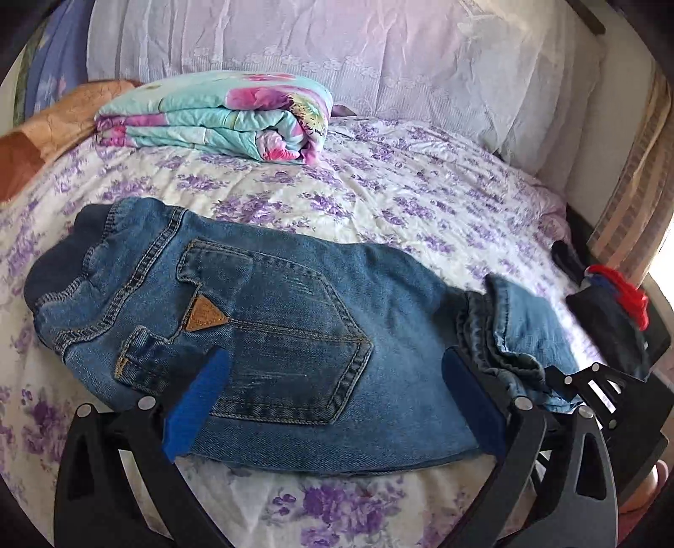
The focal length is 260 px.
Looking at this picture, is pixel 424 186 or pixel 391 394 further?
pixel 424 186

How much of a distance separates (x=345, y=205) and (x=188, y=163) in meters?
0.223

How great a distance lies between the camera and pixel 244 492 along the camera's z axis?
81mm

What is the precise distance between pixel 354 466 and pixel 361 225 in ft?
0.846

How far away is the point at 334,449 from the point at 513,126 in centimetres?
98.8

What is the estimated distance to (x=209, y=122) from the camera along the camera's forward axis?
0.310 m

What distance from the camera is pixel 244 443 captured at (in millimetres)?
85

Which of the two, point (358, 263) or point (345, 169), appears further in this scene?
point (345, 169)

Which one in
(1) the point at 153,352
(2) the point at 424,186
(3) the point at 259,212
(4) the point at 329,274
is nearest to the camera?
(1) the point at 153,352

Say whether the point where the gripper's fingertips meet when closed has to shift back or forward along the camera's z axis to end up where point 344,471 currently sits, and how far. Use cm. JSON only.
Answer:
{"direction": "back", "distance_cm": 3.8}

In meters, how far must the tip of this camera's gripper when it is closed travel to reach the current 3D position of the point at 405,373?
0.052

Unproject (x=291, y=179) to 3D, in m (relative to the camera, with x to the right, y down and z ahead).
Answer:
(-0.056, -0.125, 0.311)

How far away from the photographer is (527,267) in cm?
40.5

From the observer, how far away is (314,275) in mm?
172

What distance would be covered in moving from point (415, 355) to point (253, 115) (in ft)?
1.226

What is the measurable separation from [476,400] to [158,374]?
0.130m

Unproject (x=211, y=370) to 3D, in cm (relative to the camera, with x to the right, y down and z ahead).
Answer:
(-4.8, 3.6, 8.8)

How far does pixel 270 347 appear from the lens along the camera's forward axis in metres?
0.127

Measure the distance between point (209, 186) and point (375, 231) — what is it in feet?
0.669

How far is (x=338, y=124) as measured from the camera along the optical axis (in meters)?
0.633

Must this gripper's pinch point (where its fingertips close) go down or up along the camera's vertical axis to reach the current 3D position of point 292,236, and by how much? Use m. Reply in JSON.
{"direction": "up", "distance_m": 0.065}

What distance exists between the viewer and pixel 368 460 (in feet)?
0.313

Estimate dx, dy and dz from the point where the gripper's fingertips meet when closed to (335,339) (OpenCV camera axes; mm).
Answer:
(0, 0, 13)

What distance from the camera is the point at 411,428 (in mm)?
116

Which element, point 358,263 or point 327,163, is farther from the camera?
point 327,163

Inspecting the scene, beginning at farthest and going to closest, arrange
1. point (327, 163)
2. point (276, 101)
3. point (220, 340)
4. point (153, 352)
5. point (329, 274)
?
1. point (327, 163)
2. point (276, 101)
3. point (329, 274)
4. point (220, 340)
5. point (153, 352)

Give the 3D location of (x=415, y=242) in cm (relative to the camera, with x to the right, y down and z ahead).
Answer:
(10.1, -4.5, 31.6)
